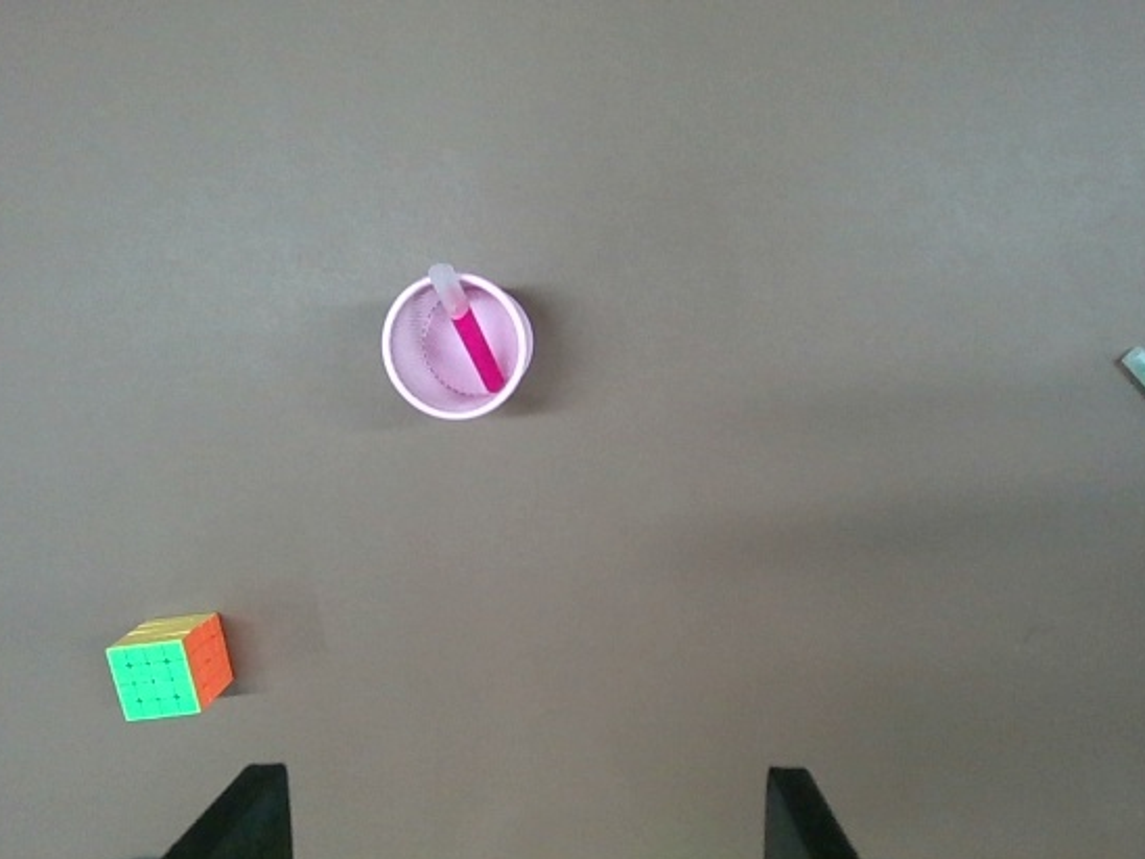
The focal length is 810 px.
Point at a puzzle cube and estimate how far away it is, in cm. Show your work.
Location: (170, 667)
Edges: (159, 618), (180, 714)
Span in pixels = √((180 - 159)² + (714 - 618)²) = 98 px
Physical span ≈ 7.8 cm
Distance from the camera = focal length · physical span / span in pixels = 810 · 7.8 / 98 = 64.5 cm
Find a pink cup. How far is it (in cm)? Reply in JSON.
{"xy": [427, 356], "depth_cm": 59.1}
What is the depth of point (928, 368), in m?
0.59
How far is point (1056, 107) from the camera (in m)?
0.55
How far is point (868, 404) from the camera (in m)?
0.60
